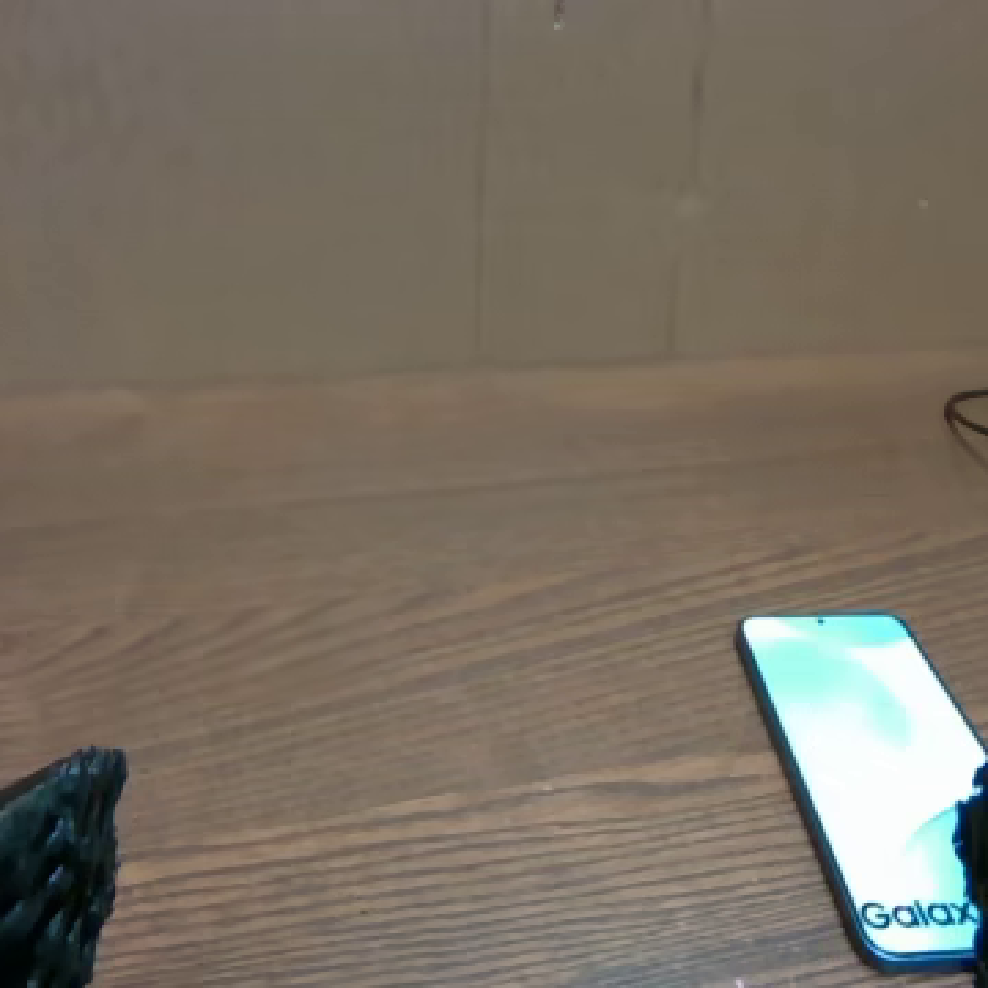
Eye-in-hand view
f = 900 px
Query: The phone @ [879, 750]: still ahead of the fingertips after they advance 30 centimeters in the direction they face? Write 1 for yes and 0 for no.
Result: 0
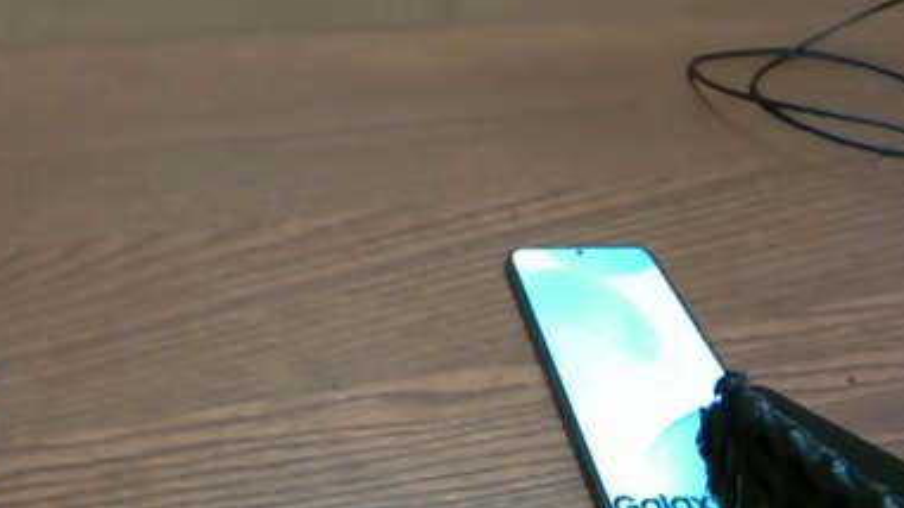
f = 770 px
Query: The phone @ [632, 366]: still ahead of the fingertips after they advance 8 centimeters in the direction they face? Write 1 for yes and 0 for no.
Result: 1
